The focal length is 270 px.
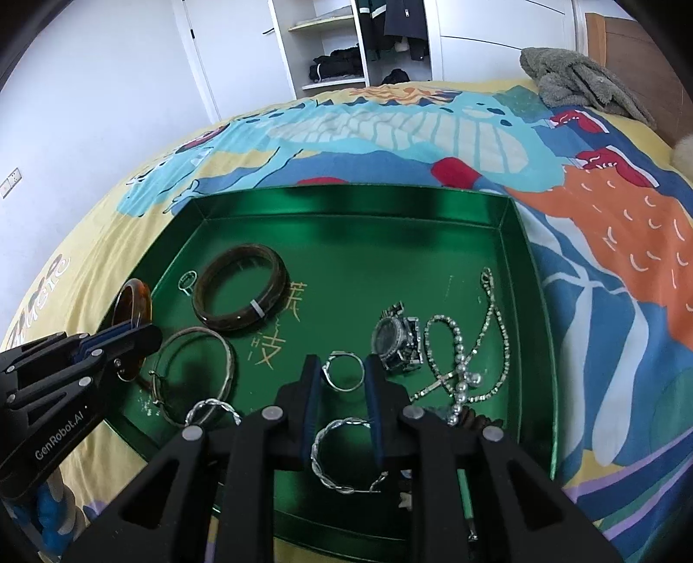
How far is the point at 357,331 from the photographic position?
152 mm

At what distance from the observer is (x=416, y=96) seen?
0.496 meters

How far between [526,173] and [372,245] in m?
0.207

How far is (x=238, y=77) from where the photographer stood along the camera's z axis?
1.473 metres

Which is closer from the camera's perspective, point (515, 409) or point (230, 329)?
point (515, 409)

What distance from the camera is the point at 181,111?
150.4 cm

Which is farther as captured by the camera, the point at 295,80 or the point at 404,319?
the point at 295,80

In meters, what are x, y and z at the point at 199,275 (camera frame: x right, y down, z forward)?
(-0.124, -0.014, 0.207)

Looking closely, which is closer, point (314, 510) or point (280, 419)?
point (280, 419)

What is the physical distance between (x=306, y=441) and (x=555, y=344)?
0.129 metres

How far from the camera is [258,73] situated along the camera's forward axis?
4.721 ft

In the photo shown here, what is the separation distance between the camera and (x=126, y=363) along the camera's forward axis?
106 millimetres

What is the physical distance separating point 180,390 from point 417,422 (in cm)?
15.0

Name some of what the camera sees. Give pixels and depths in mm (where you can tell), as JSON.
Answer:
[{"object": "small silver ring", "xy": [345, 371]}, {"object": "watch", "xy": [396, 343], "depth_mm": 124}]

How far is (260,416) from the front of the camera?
7.2 cm

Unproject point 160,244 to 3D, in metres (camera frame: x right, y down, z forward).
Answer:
(-0.173, -0.045, 0.208)

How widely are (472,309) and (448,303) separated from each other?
0.016 m

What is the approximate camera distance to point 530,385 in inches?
4.06
